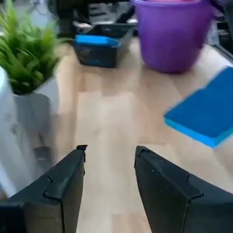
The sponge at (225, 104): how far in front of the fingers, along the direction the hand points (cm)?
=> 9.9 centimetres
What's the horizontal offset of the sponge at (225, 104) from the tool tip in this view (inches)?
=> Right 4.7 inches
